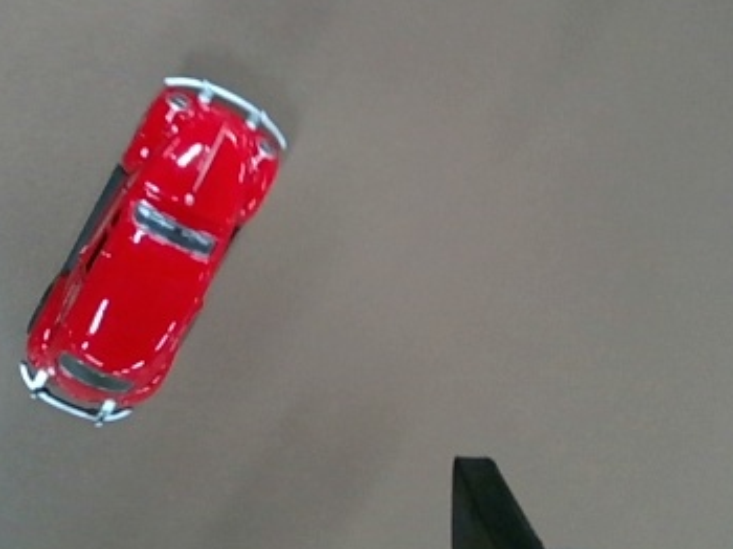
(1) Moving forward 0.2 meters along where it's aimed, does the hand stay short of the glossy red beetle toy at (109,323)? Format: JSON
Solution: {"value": false}
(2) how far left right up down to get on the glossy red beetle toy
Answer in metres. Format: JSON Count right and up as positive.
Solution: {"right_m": -0.037, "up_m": 0.009}
